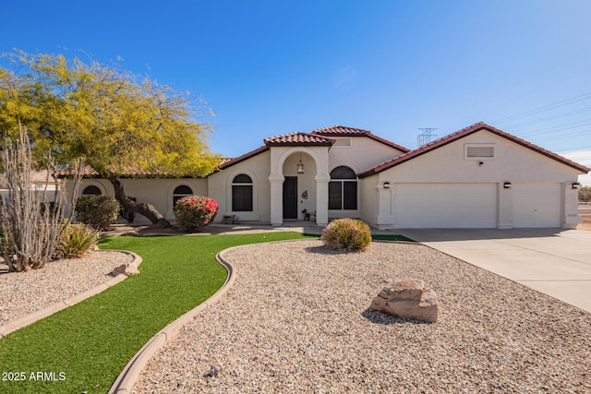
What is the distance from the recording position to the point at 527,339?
12.2 feet

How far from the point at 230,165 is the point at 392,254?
37.4 ft

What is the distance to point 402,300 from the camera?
4336 mm

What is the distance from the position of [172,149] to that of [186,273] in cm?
814

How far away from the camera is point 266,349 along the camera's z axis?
3412 millimetres

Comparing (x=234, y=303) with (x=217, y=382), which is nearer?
(x=217, y=382)

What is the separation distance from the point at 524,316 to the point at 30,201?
10.1 metres

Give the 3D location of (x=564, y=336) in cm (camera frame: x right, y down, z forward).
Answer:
(360, 186, 377)

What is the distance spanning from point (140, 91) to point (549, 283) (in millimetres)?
14829

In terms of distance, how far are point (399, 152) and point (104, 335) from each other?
17.8 metres

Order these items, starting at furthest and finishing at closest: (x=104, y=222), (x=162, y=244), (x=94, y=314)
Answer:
(x=104, y=222) → (x=162, y=244) → (x=94, y=314)

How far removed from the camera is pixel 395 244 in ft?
34.3

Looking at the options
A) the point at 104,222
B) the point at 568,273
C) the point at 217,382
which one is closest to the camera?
the point at 217,382

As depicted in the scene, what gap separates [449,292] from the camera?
17.8 feet

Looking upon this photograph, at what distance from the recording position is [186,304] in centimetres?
473

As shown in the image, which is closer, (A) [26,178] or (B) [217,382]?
(B) [217,382]

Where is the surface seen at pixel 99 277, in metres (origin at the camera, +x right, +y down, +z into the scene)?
(-4.26, 1.74, 6.12)

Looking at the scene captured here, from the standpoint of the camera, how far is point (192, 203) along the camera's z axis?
13.0 m

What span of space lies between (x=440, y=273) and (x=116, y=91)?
13255mm

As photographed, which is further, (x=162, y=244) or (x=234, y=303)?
(x=162, y=244)

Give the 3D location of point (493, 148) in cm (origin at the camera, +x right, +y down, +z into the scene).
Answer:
(1010, -250, 1438)

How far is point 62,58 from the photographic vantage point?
11.0 meters

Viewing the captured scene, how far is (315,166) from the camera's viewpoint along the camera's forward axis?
17.9 metres
